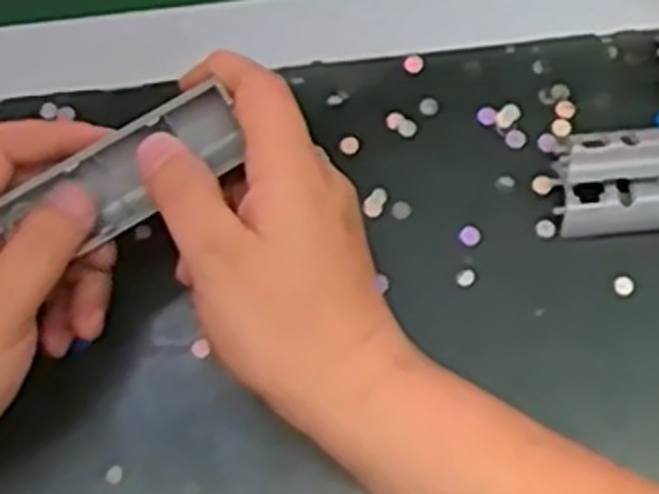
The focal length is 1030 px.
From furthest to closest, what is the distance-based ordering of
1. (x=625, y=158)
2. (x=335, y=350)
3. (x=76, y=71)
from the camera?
(x=76, y=71), (x=625, y=158), (x=335, y=350)

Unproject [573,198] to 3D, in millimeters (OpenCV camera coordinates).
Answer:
(101, -20, 424)

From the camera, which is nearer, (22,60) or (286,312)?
(286,312)

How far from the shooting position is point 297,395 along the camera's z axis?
1.175ft

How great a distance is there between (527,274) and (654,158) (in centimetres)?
7.0

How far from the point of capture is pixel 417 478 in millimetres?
351

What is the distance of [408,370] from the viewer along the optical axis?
1.182 ft

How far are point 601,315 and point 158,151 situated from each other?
0.191 m

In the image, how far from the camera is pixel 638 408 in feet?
1.356

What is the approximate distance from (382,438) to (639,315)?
5.23 inches

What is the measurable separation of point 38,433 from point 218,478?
79 millimetres

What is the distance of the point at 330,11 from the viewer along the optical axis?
47.2 cm

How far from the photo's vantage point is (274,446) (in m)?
0.415

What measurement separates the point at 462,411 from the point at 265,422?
3.73 inches

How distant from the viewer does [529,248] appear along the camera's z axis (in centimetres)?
43.2

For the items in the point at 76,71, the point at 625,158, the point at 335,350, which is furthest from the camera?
the point at 76,71

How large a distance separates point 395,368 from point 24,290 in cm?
13.5

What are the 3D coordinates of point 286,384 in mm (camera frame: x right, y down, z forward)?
(-15, 47, 358)

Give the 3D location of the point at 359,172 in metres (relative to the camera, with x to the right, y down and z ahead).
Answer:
(0.013, -0.033, 0.449)

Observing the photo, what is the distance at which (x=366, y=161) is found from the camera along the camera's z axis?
0.450 m

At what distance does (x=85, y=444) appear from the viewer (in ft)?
1.401

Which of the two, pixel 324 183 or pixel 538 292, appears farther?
pixel 538 292

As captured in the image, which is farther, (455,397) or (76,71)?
(76,71)
